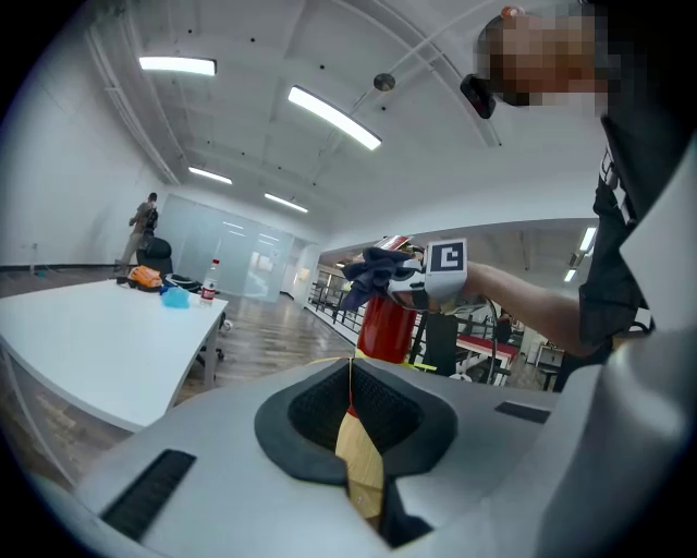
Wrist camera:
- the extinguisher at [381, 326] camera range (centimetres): 37
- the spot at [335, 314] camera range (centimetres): 441
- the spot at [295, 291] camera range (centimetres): 573
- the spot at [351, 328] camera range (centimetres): 363
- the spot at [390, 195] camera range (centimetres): 330
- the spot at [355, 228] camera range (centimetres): 418
